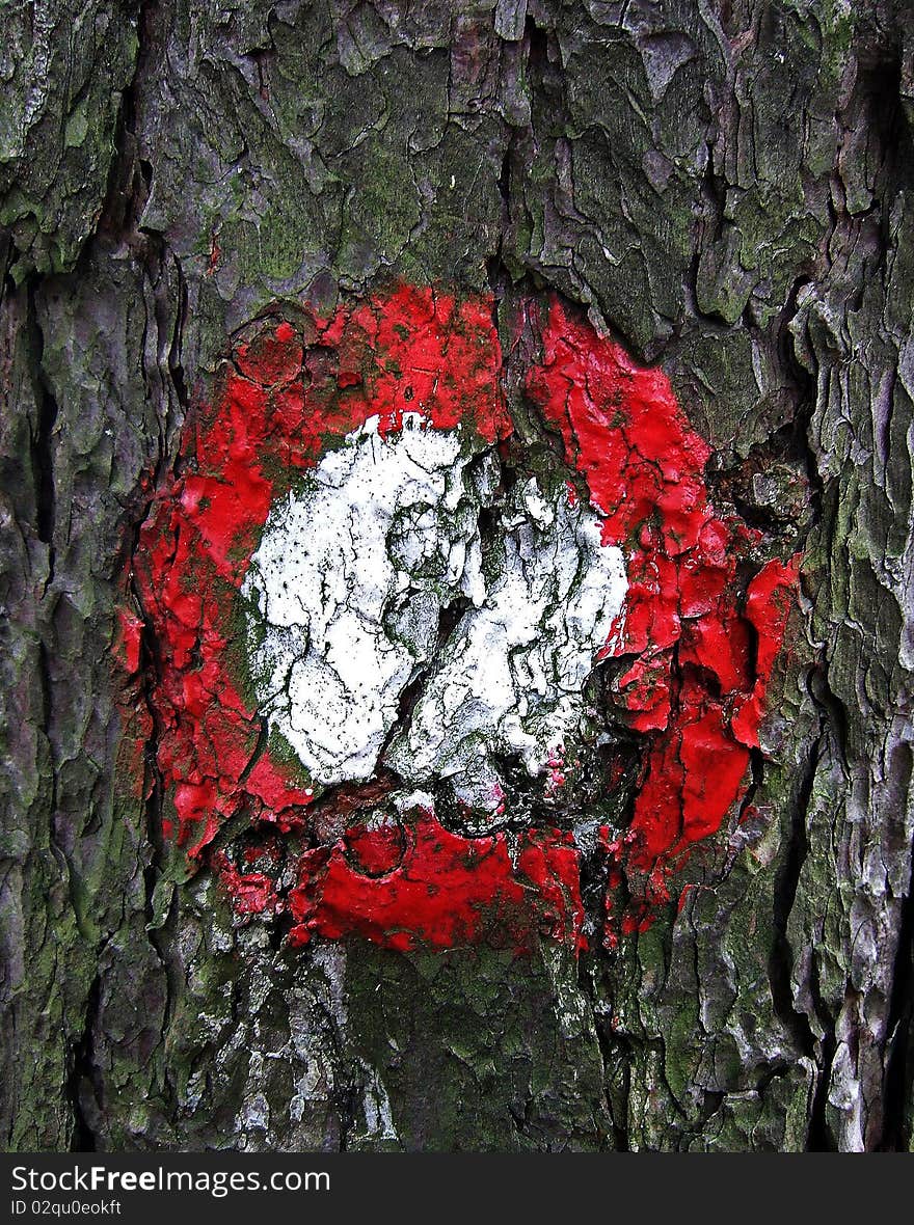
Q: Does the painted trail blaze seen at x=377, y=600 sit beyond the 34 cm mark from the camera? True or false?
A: False
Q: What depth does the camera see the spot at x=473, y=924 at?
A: 22.8 cm
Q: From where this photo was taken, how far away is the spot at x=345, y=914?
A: 22.7 cm
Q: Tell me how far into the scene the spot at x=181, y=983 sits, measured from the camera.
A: 22.5 cm
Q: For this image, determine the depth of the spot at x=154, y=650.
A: 22.1 cm
